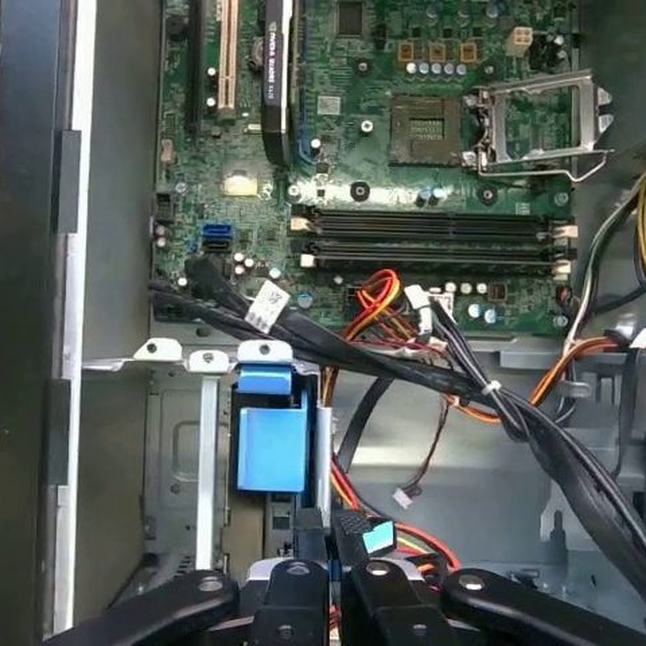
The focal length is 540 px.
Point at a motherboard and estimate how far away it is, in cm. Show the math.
Pixel: (405, 135)
Opposite edges: (156, 166), (555, 166)
Apparent size = 555 - 156 = 399 px
Actual size ~ 23.0 cm
Depth = focal length * actual size / apparent size = 540 * 23.0 / 399 = 31.1 cm
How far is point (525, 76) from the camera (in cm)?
31.4
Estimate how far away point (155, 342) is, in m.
0.170
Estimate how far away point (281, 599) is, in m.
0.101
